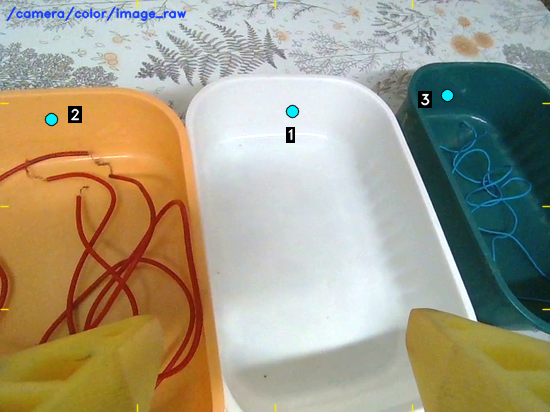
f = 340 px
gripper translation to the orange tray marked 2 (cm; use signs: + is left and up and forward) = +15.7, +2.6, +16.0
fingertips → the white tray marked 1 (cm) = 22.7
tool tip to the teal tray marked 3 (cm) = 33.6
